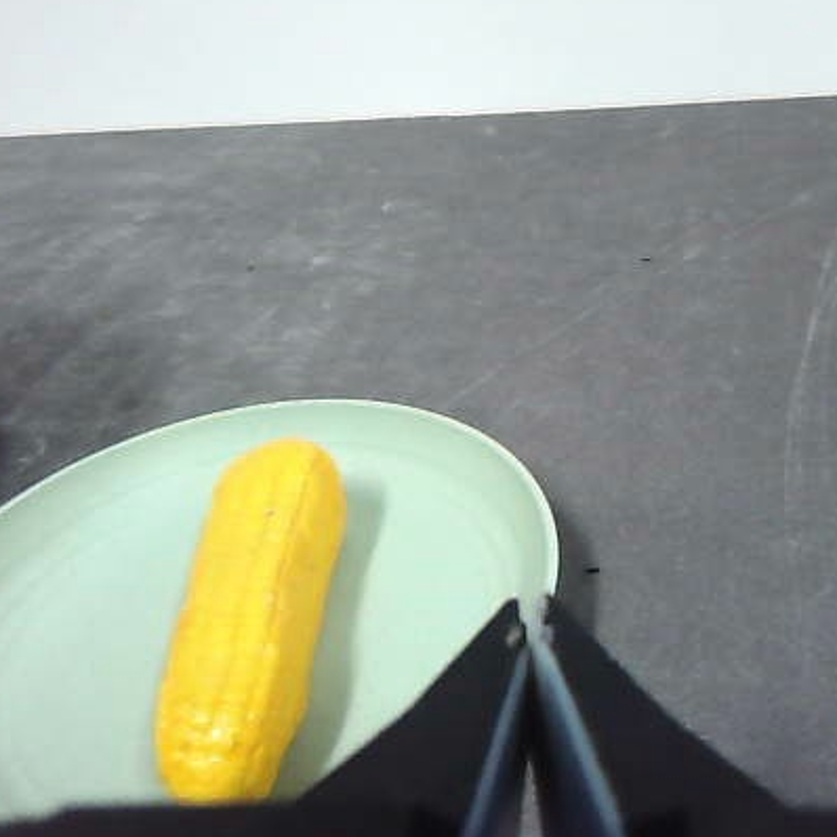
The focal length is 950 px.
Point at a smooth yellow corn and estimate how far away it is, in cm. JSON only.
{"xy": [232, 705], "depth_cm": 23.3}
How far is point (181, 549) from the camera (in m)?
0.33
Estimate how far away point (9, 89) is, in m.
0.83
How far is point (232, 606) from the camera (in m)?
0.26
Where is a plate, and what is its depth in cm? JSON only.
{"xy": [7, 684], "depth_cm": 28.7}
